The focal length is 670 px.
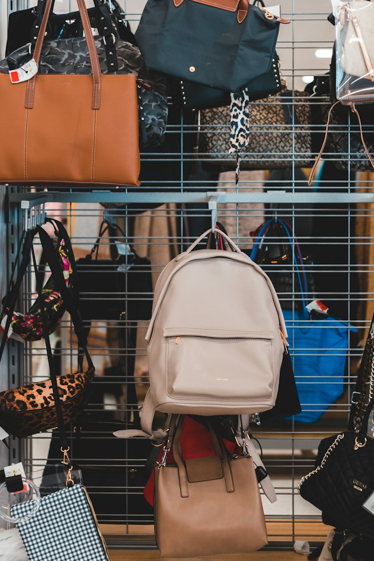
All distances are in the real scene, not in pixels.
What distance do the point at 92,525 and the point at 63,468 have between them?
0.19 m

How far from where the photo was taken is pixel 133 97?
6.42 ft

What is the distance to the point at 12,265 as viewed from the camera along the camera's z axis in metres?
2.31

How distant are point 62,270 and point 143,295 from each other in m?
1.22

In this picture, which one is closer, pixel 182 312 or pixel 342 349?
pixel 182 312

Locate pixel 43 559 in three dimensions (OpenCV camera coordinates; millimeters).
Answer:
(-414, 807, 1969)

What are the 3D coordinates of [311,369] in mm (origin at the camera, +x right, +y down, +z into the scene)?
(579, 413, 3111)

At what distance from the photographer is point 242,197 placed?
220cm

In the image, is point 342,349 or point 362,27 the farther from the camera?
point 342,349

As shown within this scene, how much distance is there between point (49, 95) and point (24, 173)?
242 millimetres

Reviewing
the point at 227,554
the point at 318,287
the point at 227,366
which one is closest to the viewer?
the point at 227,366

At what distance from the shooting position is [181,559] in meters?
2.27

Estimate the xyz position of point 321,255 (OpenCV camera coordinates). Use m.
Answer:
(0.73, -0.14, 3.64)

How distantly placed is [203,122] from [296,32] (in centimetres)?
612

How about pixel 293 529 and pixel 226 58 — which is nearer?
pixel 226 58

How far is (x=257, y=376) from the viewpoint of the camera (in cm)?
187

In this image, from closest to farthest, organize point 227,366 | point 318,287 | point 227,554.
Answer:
point 227,366
point 227,554
point 318,287

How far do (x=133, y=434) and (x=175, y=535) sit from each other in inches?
12.5

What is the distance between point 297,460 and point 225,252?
2193mm

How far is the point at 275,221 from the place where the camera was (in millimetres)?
3193

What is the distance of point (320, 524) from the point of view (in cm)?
251

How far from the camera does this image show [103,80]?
1.96 meters

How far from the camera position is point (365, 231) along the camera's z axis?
345cm
